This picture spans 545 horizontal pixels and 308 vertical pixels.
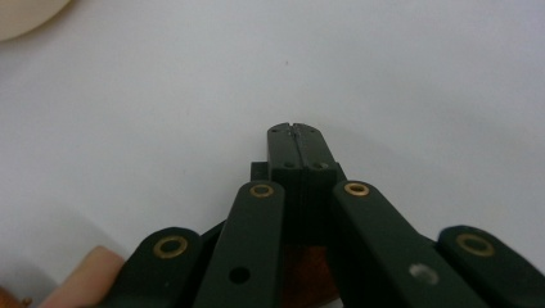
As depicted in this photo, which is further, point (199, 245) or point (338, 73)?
point (338, 73)

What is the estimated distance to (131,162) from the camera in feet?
0.379

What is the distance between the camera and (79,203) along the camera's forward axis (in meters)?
0.112

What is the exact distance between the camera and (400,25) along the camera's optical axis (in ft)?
0.411

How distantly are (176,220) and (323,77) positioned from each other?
85 mm

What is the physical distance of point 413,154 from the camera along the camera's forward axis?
112 mm

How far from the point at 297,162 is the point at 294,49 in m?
0.064

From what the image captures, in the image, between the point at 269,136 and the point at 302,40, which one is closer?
the point at 269,136

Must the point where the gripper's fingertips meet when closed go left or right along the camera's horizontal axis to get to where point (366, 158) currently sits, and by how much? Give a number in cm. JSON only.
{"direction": "right", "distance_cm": 3.0}

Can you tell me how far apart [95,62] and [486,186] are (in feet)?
0.570

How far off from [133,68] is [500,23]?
6.51 inches

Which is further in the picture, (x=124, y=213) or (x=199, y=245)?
(x=124, y=213)

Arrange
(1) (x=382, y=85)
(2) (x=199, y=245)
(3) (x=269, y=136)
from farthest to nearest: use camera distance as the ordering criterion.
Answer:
(1) (x=382, y=85), (3) (x=269, y=136), (2) (x=199, y=245)

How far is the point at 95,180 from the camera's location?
114 millimetres

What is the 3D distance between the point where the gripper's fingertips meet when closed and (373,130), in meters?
0.037

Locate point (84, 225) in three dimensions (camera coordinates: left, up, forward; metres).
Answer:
(0.075, -0.029, 0.111)

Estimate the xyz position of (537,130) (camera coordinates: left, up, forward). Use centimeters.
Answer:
(-10.8, 1.0, 11.3)

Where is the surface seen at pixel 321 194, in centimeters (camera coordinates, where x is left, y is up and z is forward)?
(-1.5, -1.2, 8.1)

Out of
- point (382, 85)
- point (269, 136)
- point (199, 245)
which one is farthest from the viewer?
point (382, 85)

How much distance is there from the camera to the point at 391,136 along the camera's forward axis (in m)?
0.114

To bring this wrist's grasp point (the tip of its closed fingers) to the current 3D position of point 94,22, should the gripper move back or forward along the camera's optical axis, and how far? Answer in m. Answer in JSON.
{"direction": "forward", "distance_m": 0.018}

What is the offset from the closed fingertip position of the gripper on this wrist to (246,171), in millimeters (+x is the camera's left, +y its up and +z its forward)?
(19, -1, 1)

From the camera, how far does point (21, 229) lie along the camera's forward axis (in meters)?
0.111

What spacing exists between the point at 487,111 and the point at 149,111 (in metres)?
0.142

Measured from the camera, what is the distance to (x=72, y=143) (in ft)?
0.387

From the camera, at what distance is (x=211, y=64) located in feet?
0.406
